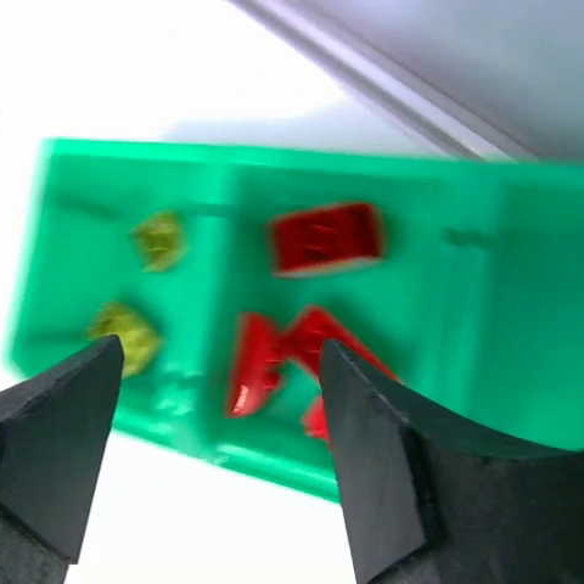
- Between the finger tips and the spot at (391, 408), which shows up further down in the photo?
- The spot at (391, 408)
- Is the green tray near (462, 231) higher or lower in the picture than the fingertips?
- Higher
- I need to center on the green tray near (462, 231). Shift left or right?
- Right
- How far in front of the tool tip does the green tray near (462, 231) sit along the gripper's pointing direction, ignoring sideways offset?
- 7 centimetres
